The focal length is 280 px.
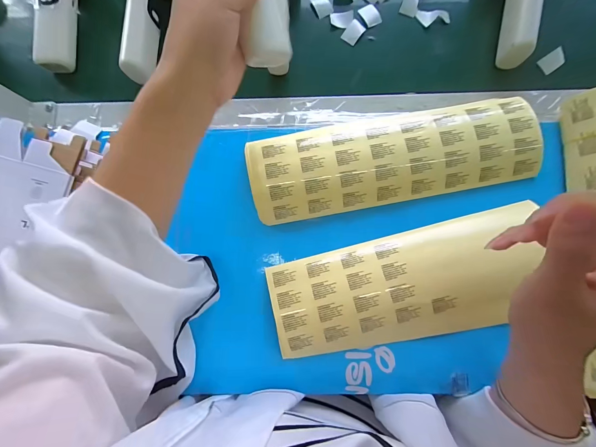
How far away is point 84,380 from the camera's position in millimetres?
181

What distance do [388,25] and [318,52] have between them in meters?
0.094

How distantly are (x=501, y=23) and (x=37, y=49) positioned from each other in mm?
570

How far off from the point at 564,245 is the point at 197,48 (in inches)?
9.87

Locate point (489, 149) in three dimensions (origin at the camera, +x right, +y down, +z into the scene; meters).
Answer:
(0.204, -0.080, 0.299)

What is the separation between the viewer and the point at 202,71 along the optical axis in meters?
0.197

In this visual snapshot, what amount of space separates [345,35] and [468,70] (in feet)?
0.537

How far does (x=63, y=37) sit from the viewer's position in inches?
13.70

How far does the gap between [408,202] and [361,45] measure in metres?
0.215

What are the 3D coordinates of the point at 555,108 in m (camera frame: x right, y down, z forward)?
(0.307, -0.137, 0.333)

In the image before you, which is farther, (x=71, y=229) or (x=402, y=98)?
(x=402, y=98)

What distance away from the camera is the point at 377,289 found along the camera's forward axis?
28.6 centimetres

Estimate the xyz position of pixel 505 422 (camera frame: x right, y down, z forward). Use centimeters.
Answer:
(17.4, 16.7, 23.4)

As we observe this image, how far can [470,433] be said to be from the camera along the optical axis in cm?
28.2

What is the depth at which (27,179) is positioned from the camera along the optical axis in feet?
0.949

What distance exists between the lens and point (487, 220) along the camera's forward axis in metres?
0.285

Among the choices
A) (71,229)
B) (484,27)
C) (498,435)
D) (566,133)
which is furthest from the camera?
(484,27)

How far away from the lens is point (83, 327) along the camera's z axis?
0.196 metres

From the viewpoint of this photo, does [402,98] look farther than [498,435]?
Yes

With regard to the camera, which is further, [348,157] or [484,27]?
[484,27]

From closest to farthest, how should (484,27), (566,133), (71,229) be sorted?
(71,229), (566,133), (484,27)

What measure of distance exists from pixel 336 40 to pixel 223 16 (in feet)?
0.756

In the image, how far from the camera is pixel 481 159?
0.986 ft
